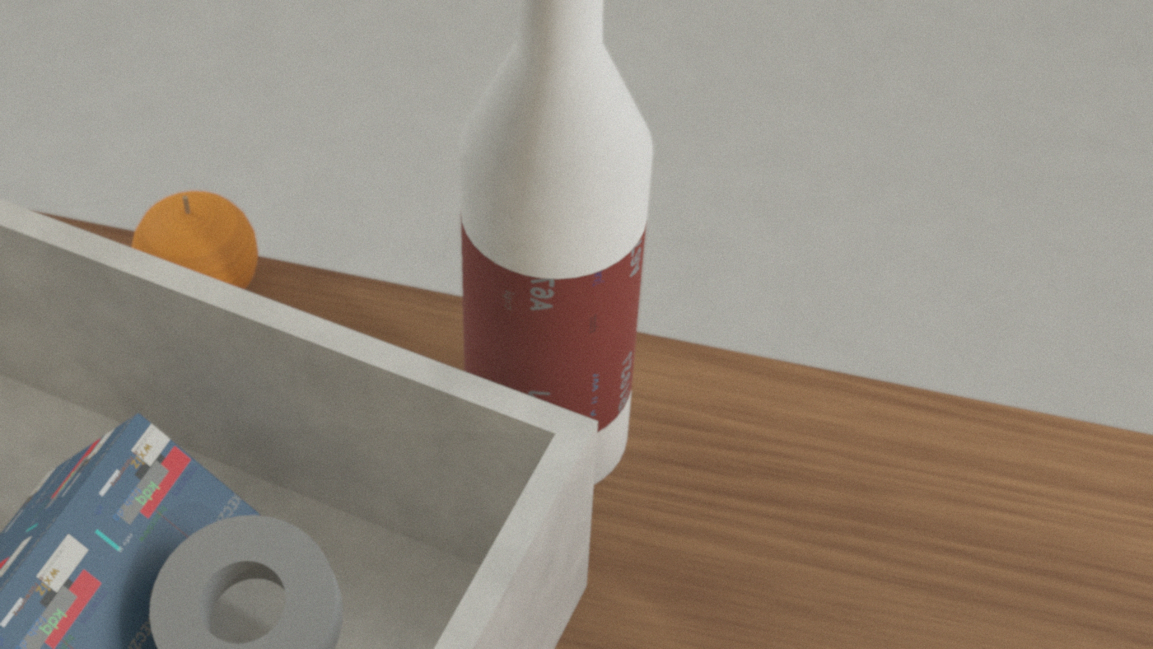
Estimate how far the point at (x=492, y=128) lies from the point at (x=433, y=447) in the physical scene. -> 0.5 ft
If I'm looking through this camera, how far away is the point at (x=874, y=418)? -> 2.8 ft
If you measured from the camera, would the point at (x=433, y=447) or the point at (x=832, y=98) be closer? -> The point at (x=433, y=447)
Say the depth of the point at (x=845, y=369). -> 6.8 ft
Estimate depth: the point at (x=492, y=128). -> 2.2 ft
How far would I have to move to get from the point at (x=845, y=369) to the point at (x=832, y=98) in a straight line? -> 1.5 ft
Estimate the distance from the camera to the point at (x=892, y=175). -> 7.5 ft
